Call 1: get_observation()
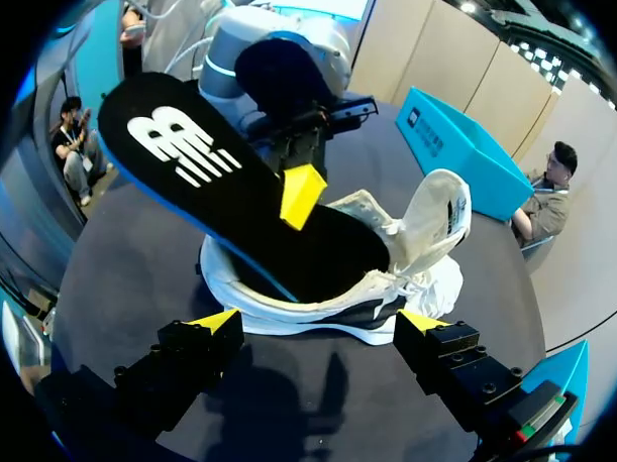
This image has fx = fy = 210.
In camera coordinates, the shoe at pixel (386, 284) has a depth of 13.5 centimeters.
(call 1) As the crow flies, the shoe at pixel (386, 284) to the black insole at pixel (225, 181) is 11.8 centimeters.
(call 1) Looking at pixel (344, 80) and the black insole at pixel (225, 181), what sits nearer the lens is the black insole at pixel (225, 181).
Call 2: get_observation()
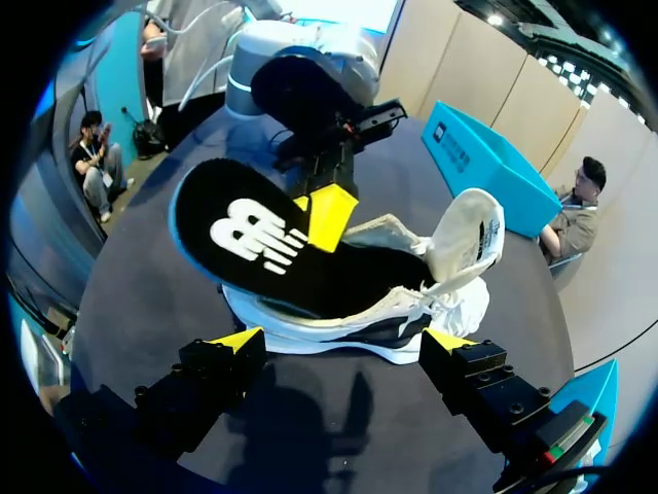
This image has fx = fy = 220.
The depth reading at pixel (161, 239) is 22.3 centimeters.
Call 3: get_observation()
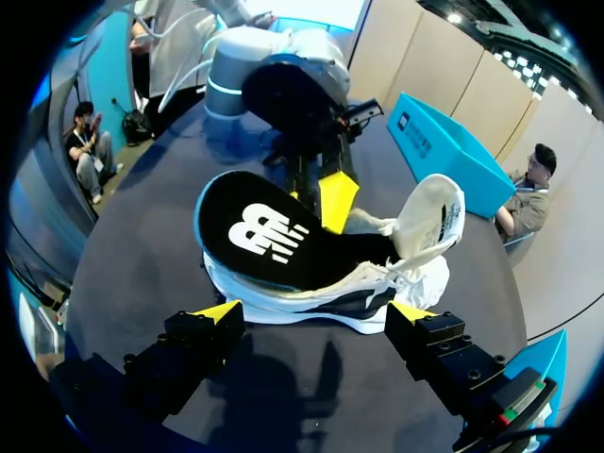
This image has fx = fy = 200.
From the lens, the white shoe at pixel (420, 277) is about 17.7 centimeters away.
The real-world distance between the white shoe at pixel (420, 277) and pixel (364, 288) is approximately 7.7 centimeters.
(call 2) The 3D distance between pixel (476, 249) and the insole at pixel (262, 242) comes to 13.3 centimeters.
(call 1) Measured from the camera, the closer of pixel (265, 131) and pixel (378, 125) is pixel (265, 131).
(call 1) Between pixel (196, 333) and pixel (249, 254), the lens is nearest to pixel (196, 333).
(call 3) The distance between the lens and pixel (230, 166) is 31.6 centimeters.
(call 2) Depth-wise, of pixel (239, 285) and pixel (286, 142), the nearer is pixel (239, 285).
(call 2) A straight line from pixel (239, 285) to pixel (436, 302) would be 14.7 centimeters long.
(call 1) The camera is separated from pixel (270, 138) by 17.6 centimeters.
